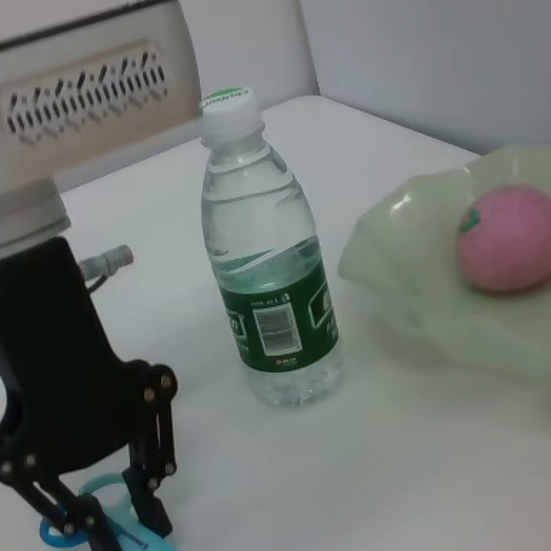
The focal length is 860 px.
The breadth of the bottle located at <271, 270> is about 5.8 cm.
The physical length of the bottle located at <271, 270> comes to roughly 17.9 cm.
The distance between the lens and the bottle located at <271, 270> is 44.8 cm.
